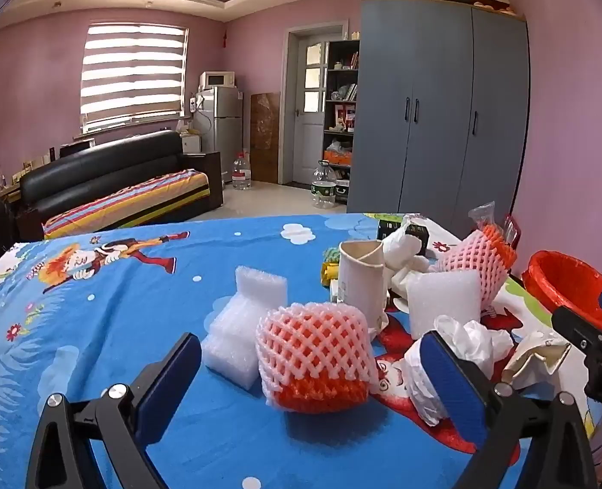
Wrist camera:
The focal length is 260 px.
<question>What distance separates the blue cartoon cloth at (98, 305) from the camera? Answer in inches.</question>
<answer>10.3</answer>
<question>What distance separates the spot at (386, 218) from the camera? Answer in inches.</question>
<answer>21.8</answer>
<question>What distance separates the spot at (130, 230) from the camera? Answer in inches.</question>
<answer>18.8</answer>
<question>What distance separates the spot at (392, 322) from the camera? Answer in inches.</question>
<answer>10.4</answer>
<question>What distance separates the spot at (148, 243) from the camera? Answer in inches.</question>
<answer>16.8</answer>
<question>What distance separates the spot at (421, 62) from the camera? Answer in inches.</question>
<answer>51.3</answer>
